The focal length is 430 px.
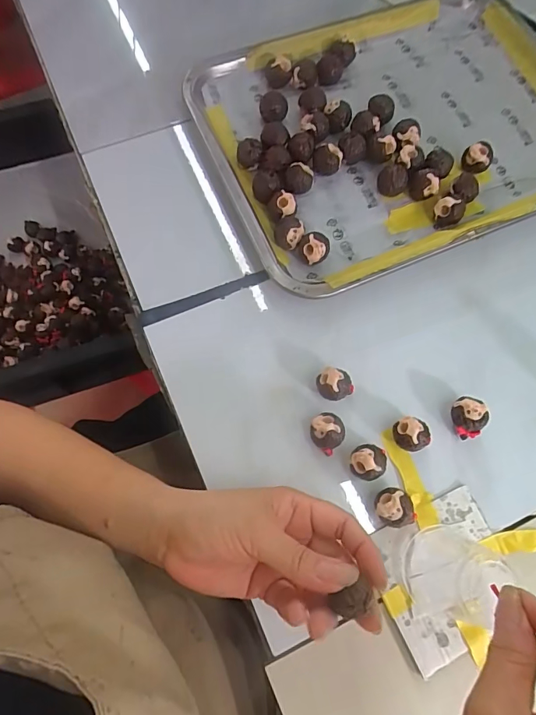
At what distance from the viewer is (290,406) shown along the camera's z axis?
12.98 inches

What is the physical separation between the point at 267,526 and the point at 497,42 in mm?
548

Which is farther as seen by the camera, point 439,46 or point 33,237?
point 33,237

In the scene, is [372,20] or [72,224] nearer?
[372,20]

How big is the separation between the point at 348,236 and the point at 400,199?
0.06 meters

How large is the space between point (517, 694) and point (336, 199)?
1.163 feet

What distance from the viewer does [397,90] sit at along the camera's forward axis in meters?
0.43

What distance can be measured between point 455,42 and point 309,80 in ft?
0.58

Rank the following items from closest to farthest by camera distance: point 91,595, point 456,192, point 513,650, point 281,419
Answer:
point 513,650, point 91,595, point 281,419, point 456,192

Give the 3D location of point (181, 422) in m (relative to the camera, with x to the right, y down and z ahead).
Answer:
(-0.065, 0.049, 0.328)

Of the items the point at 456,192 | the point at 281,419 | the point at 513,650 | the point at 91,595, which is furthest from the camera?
the point at 456,192

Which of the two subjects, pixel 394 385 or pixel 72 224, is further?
pixel 72 224

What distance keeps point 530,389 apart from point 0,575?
375mm

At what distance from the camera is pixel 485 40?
0.47 m

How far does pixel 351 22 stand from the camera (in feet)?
1.46

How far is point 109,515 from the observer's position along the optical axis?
10.84 inches

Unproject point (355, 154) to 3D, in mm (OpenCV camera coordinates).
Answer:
(79, -183, 391)

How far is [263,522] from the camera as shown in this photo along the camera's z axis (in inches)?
9.74

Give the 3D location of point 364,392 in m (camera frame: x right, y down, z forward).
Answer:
(0.075, 0.027, 0.339)

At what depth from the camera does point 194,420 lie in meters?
0.33

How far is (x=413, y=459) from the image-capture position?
1.043ft

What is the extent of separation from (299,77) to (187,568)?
43.6cm

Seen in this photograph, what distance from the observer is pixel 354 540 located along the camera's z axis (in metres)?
0.26
